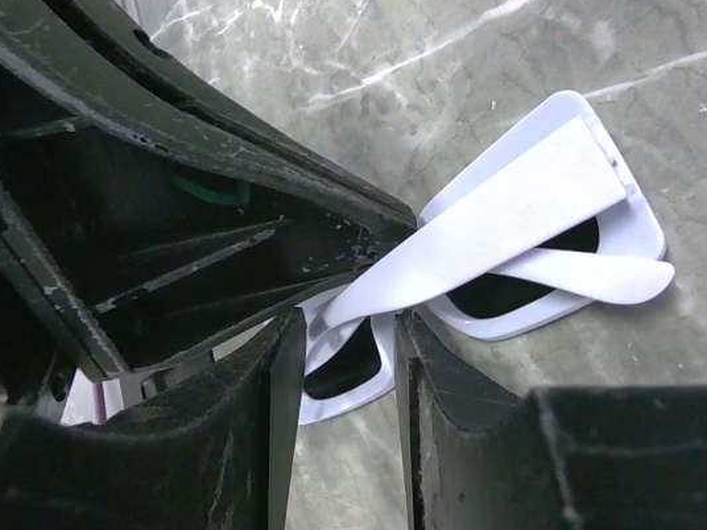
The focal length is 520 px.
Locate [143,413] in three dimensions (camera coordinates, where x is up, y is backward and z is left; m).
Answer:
(-0.021, -0.074, 0.030)

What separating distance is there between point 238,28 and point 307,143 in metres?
0.080

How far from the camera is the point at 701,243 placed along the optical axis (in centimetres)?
10.2

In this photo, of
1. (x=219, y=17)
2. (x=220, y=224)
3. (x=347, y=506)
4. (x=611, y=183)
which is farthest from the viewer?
(x=219, y=17)

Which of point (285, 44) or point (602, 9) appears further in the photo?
point (285, 44)

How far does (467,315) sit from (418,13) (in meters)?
0.092

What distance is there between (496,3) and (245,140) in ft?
0.252

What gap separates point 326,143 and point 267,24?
0.069m

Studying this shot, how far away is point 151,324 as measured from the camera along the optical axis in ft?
0.428

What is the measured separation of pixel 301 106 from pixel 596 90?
0.379 ft

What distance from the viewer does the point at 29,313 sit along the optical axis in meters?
0.112

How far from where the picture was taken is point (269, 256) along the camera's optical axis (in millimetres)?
132

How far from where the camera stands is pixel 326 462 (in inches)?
7.83

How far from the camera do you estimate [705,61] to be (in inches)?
3.94

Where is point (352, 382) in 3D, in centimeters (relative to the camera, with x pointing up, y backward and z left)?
(-4.0, -17.7, 0.0)

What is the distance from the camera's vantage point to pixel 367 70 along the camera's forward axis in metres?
0.172

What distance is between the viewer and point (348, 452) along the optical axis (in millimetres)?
190

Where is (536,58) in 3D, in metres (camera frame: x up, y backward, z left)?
(0.052, -0.127, -0.046)

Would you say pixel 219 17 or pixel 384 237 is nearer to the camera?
pixel 384 237

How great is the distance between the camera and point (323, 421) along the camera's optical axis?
0.196 m

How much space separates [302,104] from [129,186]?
0.342 feet

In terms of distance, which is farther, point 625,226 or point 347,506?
point 347,506

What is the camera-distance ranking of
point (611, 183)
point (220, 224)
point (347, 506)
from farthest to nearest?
point (347, 506) > point (220, 224) > point (611, 183)
